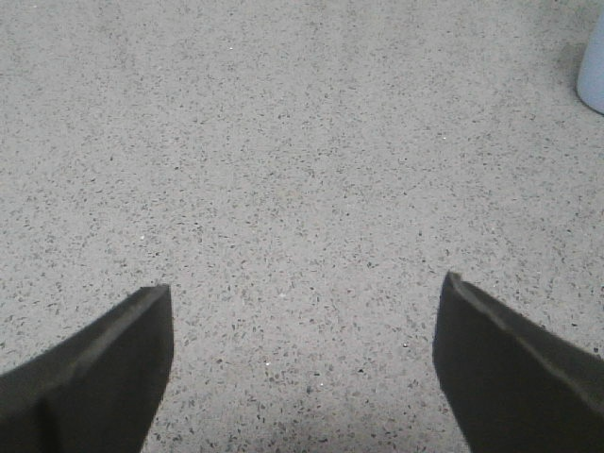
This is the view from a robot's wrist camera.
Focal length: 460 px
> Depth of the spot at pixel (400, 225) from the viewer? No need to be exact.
30 cm from the camera.
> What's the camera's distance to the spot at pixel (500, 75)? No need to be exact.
Roughly 39 cm.
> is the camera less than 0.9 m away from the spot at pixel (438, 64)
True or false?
true
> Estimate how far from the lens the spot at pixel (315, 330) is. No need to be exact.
Depth: 26 cm.
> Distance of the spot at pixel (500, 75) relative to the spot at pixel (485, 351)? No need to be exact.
About 36 cm, straight-line.
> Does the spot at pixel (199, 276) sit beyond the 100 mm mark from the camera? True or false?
true
